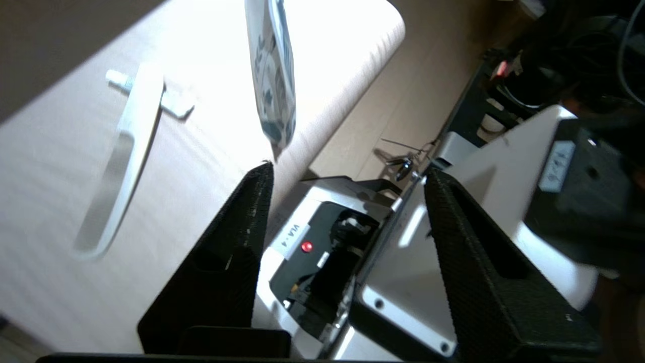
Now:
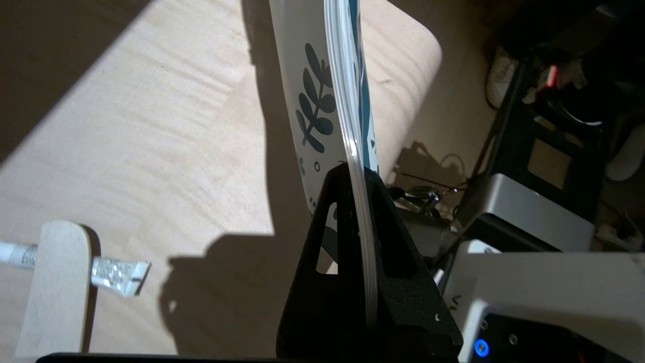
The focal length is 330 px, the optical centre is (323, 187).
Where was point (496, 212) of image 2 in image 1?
[446, 157]
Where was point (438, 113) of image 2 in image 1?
[433, 129]
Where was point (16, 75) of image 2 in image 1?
out of view
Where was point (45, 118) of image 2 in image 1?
[146, 17]
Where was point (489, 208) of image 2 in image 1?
[441, 155]
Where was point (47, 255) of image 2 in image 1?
[142, 81]
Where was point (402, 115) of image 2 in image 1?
[371, 58]
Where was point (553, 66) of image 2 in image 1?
[503, 62]
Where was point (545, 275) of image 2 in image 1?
[459, 169]
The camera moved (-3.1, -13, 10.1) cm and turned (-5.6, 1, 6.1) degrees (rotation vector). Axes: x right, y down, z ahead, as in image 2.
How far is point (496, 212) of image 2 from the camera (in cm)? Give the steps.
Match in image 1: (446, 157)
Lens distortion: small
Without the rotation = (446, 157) rotated by (5.6, -1, -6.1) degrees = (436, 112)
Disparity in y = 112 - 212 = -100 px
Pixels from centre = 112 - 187 = -75 px
Depth = (focal length * move down - pixels from centre * move ahead) / disparity = (330 * (-13) - (-75) * 10.1) / (-100) = (-4290 - (-757.5)) / (-100) = -3532.5 / (-100) = 35.3 cm
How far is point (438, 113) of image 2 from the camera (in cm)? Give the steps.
Match in image 1: (433, 129)
Lens distortion: small
Without the rotation = (433, 129) rotated by (5.6, -1, -6.1) degrees = (421, 84)
Disparity in y = 84 - 113 = -29 px
Pixels from centre = 84 - 187 = -103 px
Depth = (focal length * move down - pixels from centre * move ahead) / disparity = (330 * (-13) - (-103) * 10.1) / (-29) = (-4290 - (-1040.3)) / (-29) = -3249.7 / (-29) = 112.1 cm
